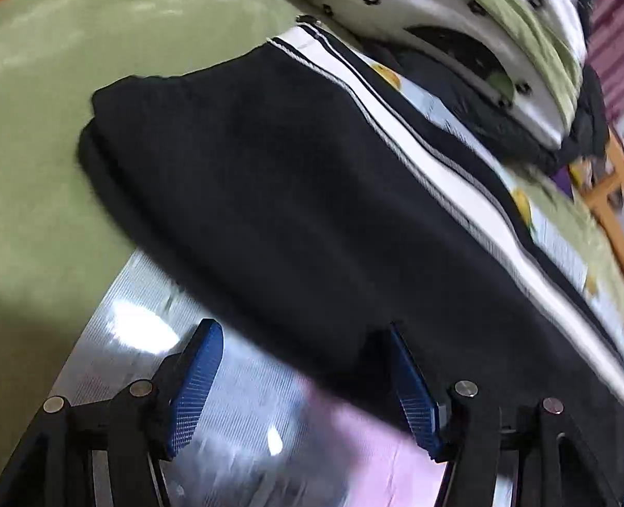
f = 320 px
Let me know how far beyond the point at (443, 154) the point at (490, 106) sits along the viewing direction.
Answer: 15.9 centimeters
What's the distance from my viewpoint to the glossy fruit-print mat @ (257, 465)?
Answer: 9.7 centimeters
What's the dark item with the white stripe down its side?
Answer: a folded piece of fabric, probably clothing
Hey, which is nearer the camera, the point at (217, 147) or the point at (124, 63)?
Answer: The point at (217, 147)
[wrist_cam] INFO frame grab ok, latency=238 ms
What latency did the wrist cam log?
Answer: It logged 238 ms.
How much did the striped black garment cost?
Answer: Can't tell, nothing in the photo shows its price.
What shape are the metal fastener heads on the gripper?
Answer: They're round.
